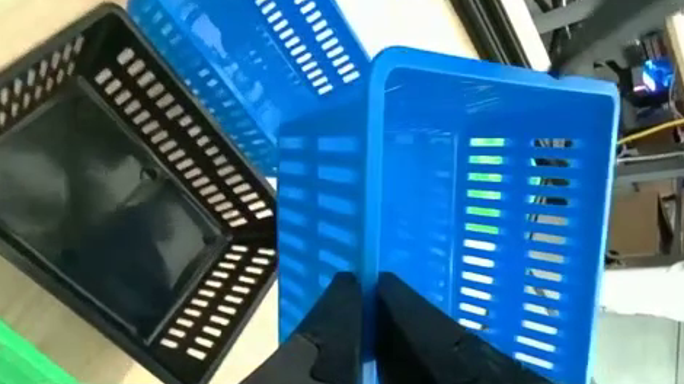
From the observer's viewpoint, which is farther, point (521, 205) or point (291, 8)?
point (291, 8)

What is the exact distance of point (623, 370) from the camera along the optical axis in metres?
2.879

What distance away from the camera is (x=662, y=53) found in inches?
136.39

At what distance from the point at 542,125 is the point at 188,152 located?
0.565 feet

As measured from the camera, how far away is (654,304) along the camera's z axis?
247.1 cm

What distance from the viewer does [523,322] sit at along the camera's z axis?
18.1 centimetres

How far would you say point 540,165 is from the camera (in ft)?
0.584

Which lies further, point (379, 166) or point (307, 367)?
point (379, 166)

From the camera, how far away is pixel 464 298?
0.196 metres

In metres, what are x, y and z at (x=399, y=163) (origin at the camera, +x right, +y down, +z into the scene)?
(0.022, -0.011, 0.187)

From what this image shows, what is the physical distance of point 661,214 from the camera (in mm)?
2947

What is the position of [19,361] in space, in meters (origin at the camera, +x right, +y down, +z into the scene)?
(-0.117, 0.061, 0.160)

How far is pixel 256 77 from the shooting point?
12.61 inches

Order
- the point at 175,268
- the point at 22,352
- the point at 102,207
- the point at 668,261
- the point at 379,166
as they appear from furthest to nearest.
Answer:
the point at 668,261 → the point at 175,268 → the point at 102,207 → the point at 22,352 → the point at 379,166

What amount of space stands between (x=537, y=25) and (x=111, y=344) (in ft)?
8.918

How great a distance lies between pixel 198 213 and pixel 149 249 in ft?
0.122

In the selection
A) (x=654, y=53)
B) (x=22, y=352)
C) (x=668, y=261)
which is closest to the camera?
(x=22, y=352)

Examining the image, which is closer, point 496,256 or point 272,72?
point 496,256

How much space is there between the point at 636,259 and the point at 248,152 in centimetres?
315.5

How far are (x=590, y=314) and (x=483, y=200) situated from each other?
0.182 ft

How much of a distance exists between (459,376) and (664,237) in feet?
11.115

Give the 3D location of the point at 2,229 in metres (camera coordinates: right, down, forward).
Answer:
(-0.150, 0.016, 0.196)

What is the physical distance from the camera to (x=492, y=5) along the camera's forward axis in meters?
0.563
